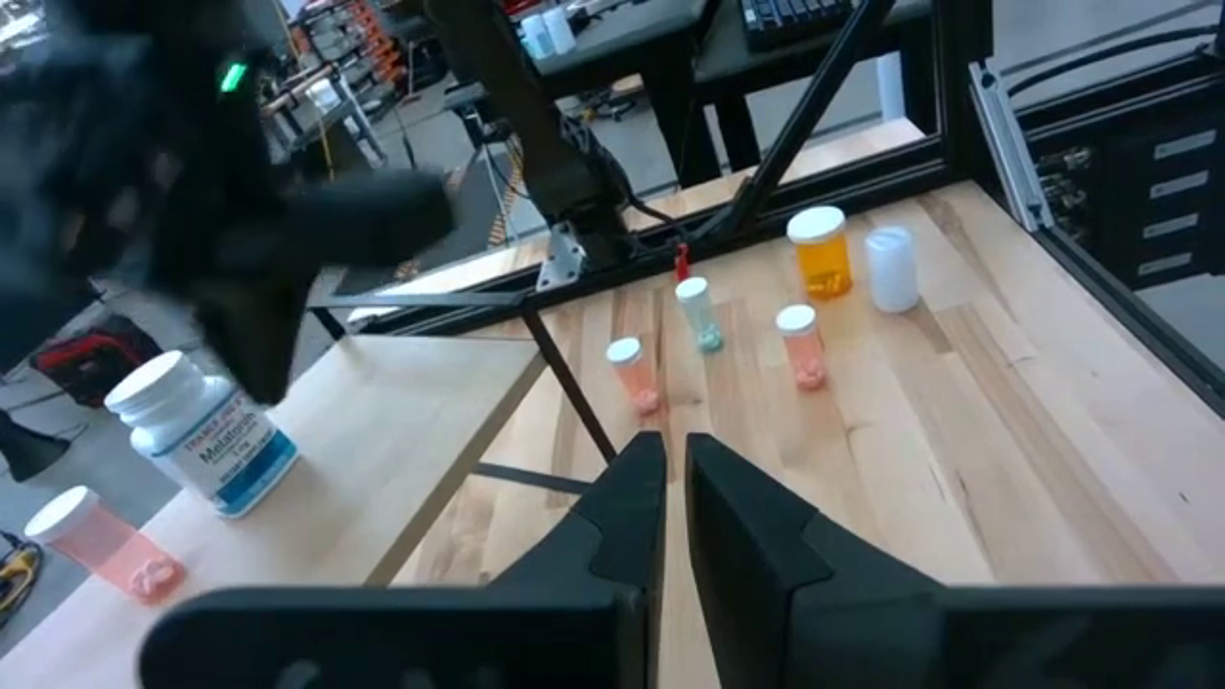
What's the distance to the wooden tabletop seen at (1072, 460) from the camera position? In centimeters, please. Somewhere near 33.2 centimeters.
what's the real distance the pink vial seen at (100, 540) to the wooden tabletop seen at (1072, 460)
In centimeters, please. Around 48.9 centimeters, point to point.
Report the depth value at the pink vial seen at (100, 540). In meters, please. Depth: 0.284 meters.
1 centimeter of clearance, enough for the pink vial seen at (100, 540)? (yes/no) No.
